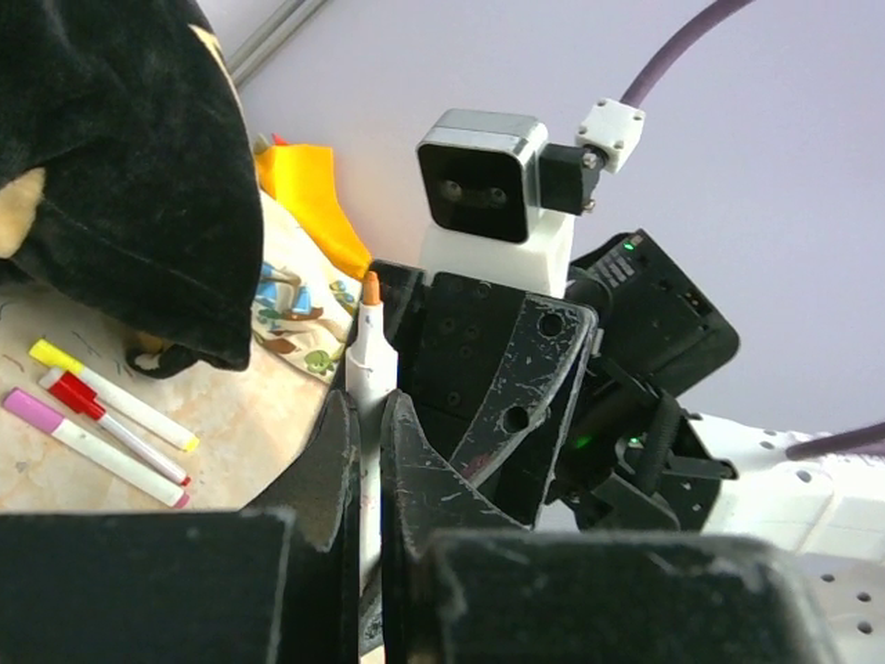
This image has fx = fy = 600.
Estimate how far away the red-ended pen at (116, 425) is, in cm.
37.0
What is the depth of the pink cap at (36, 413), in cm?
31.0
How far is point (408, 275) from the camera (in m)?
0.218
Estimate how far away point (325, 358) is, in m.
0.582
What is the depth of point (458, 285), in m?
0.218
